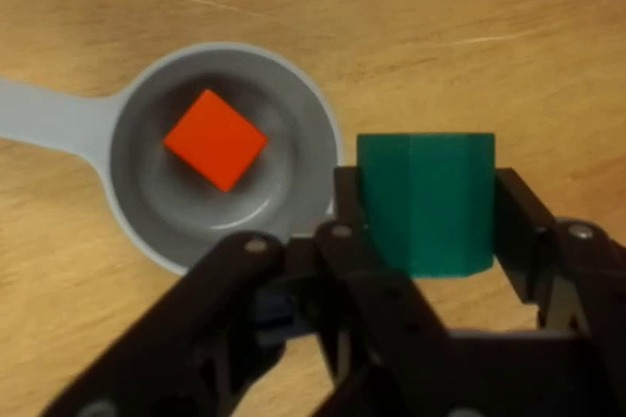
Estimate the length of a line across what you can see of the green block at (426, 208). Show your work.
Actual size ≈ 3.9 cm
Edges: (426, 134), (426, 278)
Apparent size = 278 - 134 = 144 px
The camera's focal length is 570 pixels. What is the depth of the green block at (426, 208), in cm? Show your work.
Depth = focal length · actual size / apparent size = 570 · 3.9 / 144 = 15.4 cm
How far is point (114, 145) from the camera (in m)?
0.200
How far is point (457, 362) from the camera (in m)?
0.079
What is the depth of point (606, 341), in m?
0.085
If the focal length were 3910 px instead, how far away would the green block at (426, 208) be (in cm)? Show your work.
Depth = focal length · actual size / apparent size = 3910 · 3.9 / 144 = 105.9 cm
